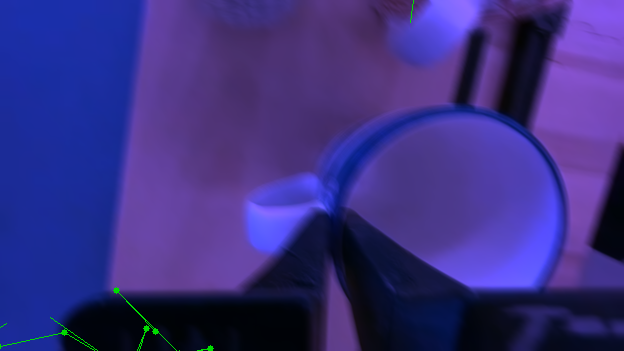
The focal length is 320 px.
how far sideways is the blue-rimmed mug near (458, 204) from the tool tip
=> Right 5.3 centimetres.
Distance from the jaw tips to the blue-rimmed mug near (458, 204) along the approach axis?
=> About 2.7 centimetres.
